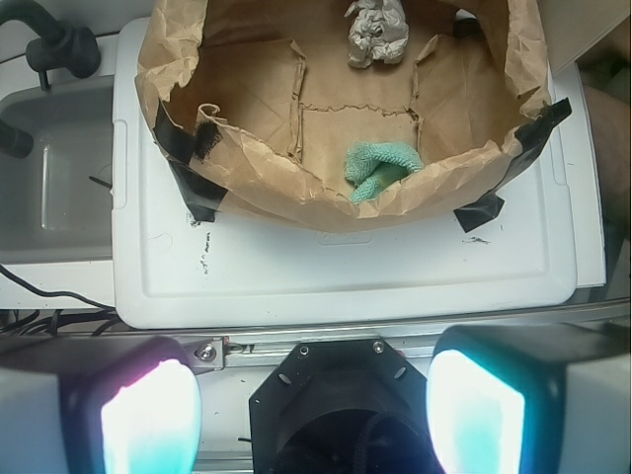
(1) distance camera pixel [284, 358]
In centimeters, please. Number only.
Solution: 26
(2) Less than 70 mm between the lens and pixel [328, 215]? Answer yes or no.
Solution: no
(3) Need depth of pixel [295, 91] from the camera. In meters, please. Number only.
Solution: 0.28
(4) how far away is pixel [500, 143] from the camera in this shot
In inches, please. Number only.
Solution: 11
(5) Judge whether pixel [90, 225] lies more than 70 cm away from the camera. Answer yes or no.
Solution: no
